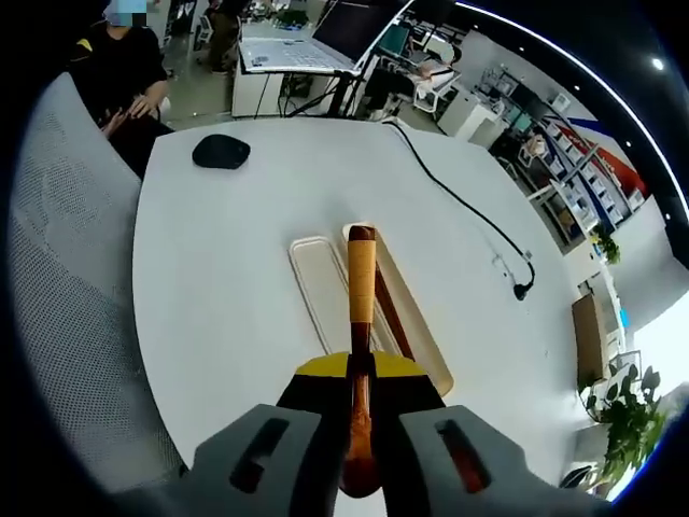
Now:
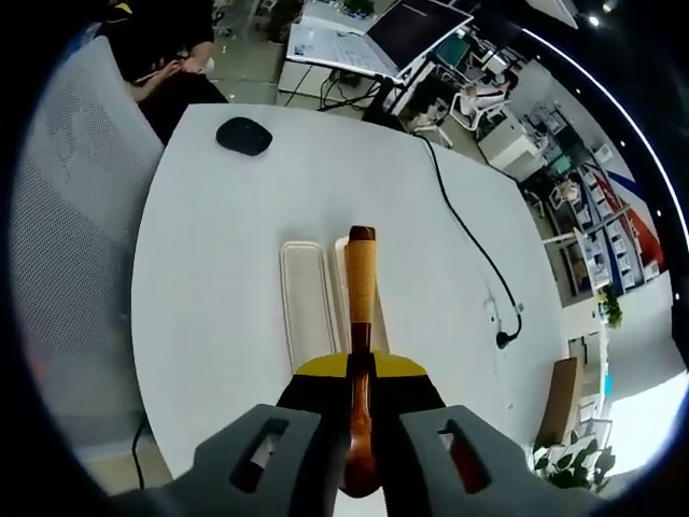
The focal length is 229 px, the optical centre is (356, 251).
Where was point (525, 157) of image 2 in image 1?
[486, 125]
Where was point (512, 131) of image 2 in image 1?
[467, 103]
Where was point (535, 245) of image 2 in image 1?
[520, 200]
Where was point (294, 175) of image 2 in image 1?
[281, 178]
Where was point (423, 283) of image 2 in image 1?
[433, 253]
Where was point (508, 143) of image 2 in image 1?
[466, 116]
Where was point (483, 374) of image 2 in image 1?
[513, 327]
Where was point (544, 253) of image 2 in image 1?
[532, 209]
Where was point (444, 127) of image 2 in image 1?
[401, 116]
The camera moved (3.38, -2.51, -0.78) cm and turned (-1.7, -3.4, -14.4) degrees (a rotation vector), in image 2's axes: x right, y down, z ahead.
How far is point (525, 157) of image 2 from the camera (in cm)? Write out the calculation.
Match in image 1: (486, 125)
Lens distortion: too large to triangulate
Depth by eye ≈ 267.9 cm
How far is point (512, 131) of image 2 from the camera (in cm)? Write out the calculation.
Match in image 1: (467, 103)
Lens distortion: too large to triangulate
Depth by eye ≈ 236.6 cm
